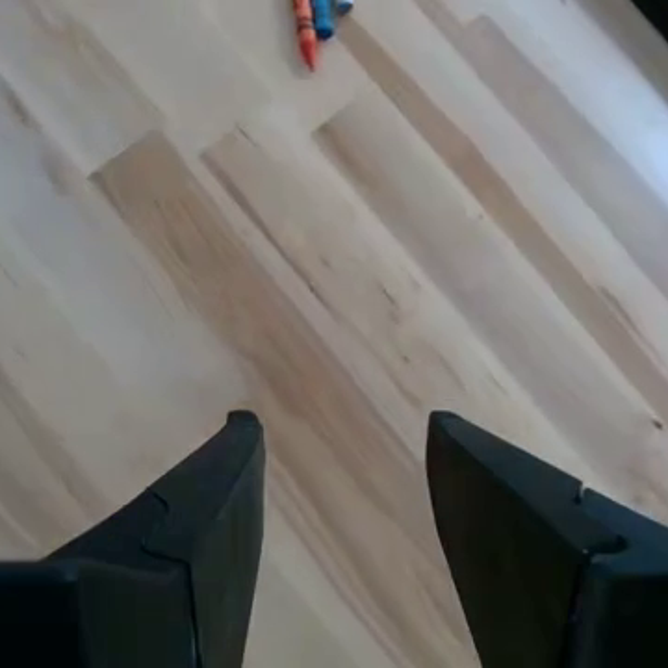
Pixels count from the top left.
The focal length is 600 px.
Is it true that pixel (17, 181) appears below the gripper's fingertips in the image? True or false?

false

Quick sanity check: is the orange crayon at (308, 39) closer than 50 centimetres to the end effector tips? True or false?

true

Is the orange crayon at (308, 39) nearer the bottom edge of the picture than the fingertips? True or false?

false

